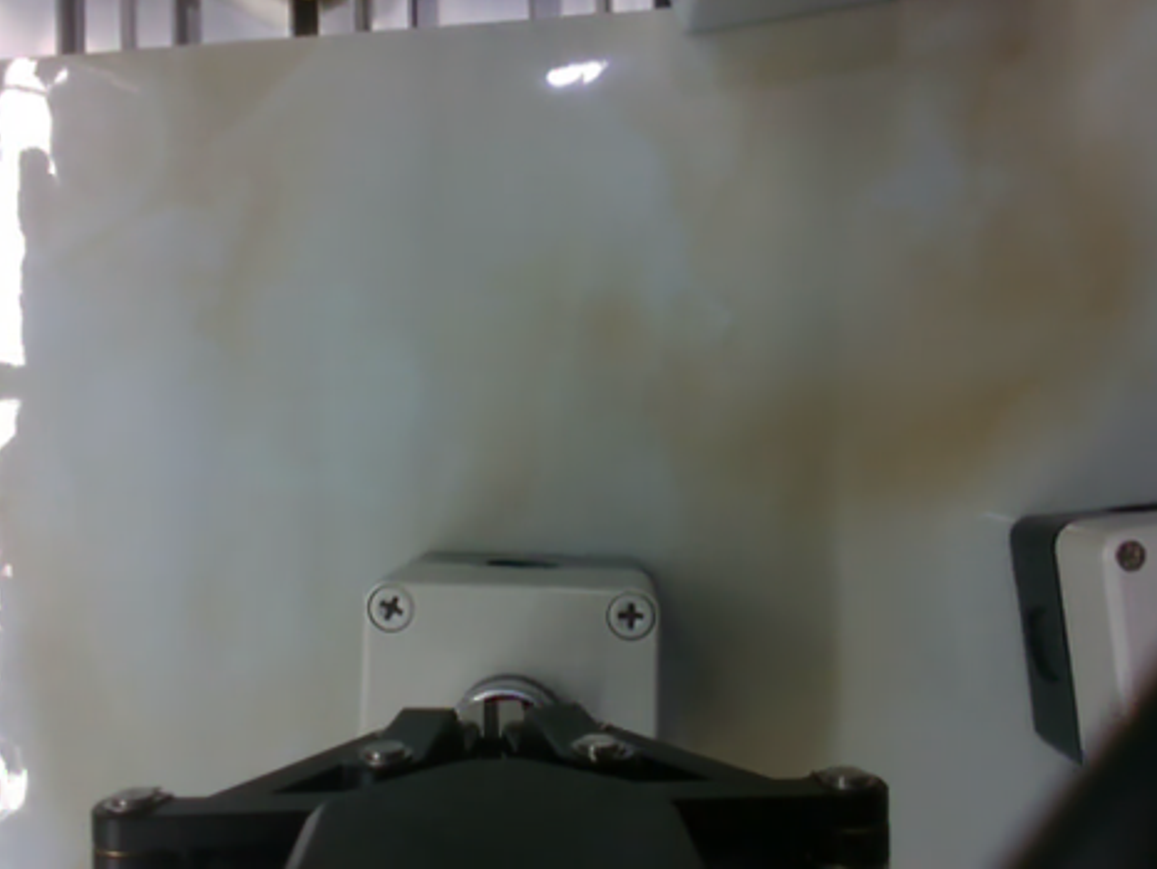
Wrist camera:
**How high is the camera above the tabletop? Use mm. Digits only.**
362

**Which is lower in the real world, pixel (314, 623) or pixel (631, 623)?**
pixel (314, 623)

